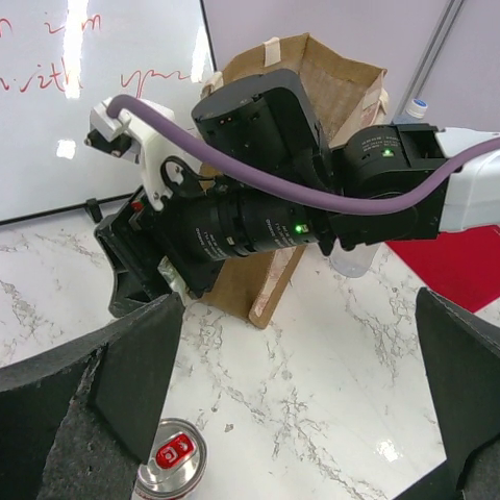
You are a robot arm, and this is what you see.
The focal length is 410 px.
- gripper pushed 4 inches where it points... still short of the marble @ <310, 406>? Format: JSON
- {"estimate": false}
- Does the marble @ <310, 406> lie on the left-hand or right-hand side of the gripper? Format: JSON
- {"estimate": "right"}
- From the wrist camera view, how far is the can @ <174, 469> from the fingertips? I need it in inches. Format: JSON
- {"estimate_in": 7.5}
